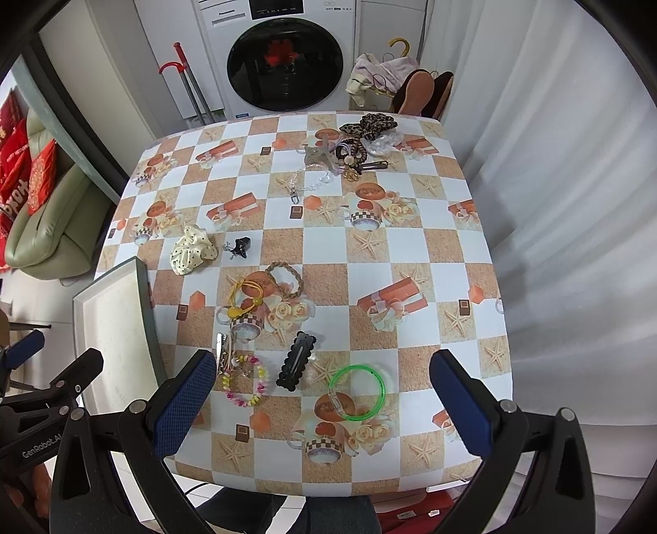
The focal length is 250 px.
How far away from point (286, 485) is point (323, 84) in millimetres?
1299

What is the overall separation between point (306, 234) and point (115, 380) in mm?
429

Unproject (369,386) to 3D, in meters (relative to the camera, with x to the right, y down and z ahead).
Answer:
(0.064, 0.143, 0.317)

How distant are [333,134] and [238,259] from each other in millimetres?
330

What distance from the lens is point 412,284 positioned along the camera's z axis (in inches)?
14.35

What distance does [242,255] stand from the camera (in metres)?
0.383

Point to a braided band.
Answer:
[285,279]

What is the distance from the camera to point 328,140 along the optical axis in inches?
18.55

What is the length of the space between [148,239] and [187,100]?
0.972 metres

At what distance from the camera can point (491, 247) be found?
62.6cm

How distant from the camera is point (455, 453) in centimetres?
26.4

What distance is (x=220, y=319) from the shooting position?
35.3 centimetres

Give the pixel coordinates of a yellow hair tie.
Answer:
(246, 296)

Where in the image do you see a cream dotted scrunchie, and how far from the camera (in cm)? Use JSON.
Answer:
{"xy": [190, 248], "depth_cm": 37.4}

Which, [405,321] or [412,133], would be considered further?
[412,133]

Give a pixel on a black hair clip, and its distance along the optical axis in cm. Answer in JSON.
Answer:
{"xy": [296, 362], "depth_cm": 32.6}

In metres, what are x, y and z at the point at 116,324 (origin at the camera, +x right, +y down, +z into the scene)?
(-0.377, 0.081, 0.345)

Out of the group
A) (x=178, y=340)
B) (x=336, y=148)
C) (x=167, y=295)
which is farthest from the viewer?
(x=336, y=148)

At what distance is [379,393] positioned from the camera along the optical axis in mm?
312

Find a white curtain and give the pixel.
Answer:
(554, 205)

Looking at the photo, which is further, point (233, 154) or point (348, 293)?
point (233, 154)

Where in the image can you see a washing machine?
[283, 61]

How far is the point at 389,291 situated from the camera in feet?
1.189
